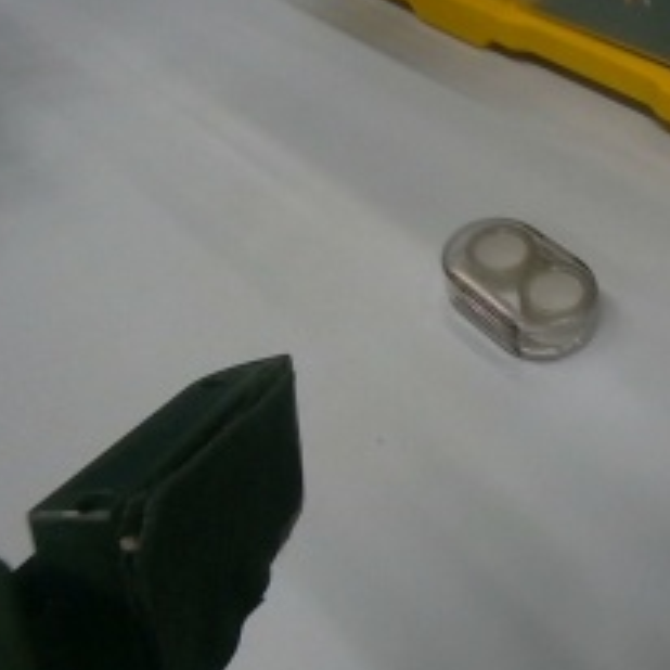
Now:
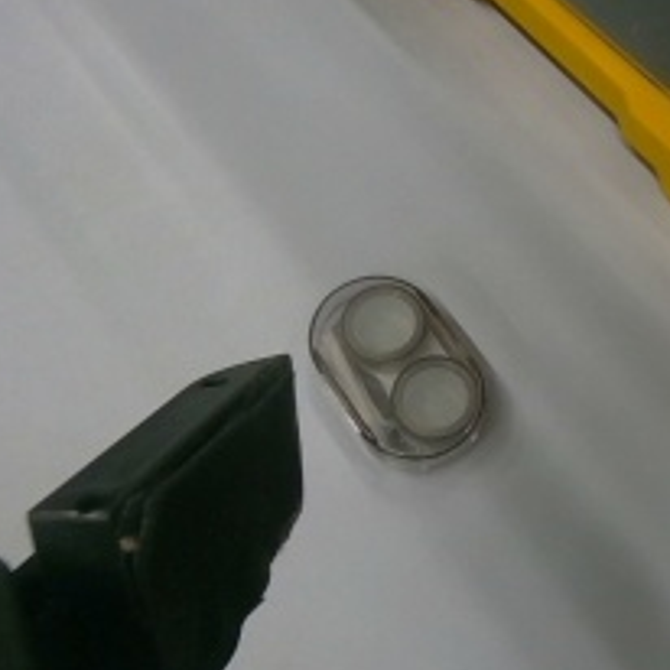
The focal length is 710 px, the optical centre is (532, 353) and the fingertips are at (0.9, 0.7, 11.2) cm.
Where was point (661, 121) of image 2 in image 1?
out of view
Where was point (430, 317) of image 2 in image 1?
[538, 241]
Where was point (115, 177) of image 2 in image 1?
[254, 203]
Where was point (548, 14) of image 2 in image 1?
[581, 46]
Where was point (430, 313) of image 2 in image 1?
[538, 238]
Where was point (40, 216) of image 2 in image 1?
[197, 234]
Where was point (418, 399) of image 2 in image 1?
[542, 293]
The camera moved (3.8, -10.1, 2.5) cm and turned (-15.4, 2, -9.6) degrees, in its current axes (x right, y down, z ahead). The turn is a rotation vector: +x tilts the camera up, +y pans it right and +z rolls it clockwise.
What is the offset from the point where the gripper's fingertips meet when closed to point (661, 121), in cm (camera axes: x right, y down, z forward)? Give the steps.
In image 1: out of view, so can't triangulate
Depth by eye ≈ 25.0 cm
Right of the camera = (x - centre x) · depth / focal length = (661 - 532) · 25.0 / 710 = 4.5 cm
Down from the camera = (y - centre y) · depth / focal length = (121 - 353) · 25.0 / 710 = -8.2 cm
Offset = (right, down, depth) - fingertips = (4.5, -8.2, 25.0) - (0.9, 0.7, 11.2) = (3.6, -8.9, 13.8) cm
If I closed now, would that point be between the fingertips? no
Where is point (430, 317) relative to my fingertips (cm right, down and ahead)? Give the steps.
In image 1: (538, 241)
Lens distortion: small
With the camera's turn undone = (538, 241) rotated by (15.4, -2, 9.6) degrees = (550, 33)
Shift in y = 33 - 317 = -284 px
Pixels from centre = 33 - 353 = -320 px
Depth = (focal length · move down - pixels from centre · move ahead) / shift = (710 · (-10.1) - (-320) · 2.5) / (-284) = (-7171 - (-800)) / (-284) = -6371 / (-284) = 22.4 cm
Right of the camera = (x - centre x) · depth / focal length = (430 - 532) · 22.4 / 710 = -3.2 cm
Down from the camera = (y - centre y) · depth / focal length = (317 - 353) · 22.4 / 710 = -1.1 cm
Offset = (right, down, depth) - fingertips = (-3.2, -1.1, 22.4) - (0.9, 0.7, 11.2) = (-4.1, -1.8, 11.2) cm
If I closed now, would that point be between the fingertips? no
